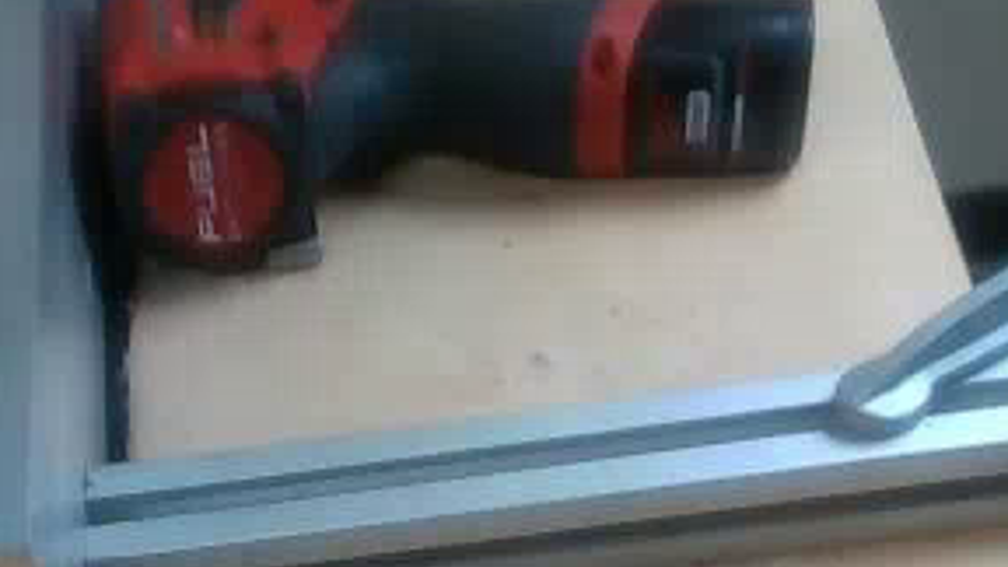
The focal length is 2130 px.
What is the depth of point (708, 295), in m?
0.56
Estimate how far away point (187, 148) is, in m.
0.55
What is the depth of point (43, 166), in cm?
50.8
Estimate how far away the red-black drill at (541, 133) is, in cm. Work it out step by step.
Real size ≈ 18.3 cm
Opposite edges: (100, 73), (784, 167)
Size in pixels = √((784 − 100)² + (167 − 73)²) = 690 px
Distance = focal length × real size / size in pixels = 2130 × 18.3 / 690 = 56.5 cm
